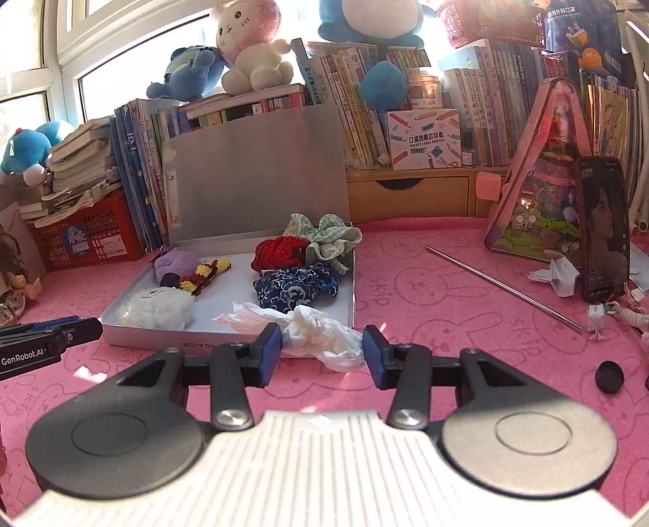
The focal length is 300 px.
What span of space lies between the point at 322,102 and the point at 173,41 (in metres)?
0.464

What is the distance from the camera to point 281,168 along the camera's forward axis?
1.459ft

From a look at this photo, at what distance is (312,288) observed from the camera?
315mm

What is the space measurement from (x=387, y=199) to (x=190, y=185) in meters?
0.325

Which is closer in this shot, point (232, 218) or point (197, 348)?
point (197, 348)

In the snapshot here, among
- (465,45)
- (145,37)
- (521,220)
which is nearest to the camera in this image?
(521,220)

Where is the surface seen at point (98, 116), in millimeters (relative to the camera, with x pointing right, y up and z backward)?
(-647, 411, -629)

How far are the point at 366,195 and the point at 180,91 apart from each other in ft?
1.275

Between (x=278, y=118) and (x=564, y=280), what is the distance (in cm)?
44.5

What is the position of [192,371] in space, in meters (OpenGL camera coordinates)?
(-0.041, -0.036, -0.085)

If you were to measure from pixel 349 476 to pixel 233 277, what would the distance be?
1.242ft

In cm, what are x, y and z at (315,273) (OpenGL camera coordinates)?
(-0.6, -1.7, -32.9)

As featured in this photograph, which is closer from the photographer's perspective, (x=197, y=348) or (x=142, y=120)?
(x=197, y=348)

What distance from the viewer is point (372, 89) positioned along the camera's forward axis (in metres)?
0.411

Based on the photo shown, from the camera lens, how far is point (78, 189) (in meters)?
0.426

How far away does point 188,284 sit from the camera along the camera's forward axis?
14.25 inches

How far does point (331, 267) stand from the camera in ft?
1.147

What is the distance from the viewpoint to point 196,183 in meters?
0.463

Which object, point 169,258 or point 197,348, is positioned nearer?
point 197,348

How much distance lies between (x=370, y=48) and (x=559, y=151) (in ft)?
1.116

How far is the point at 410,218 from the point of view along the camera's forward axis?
0.460m

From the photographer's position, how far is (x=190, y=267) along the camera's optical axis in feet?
1.285

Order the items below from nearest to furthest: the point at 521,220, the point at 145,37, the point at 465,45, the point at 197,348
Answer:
the point at 197,348 → the point at 521,220 → the point at 465,45 → the point at 145,37
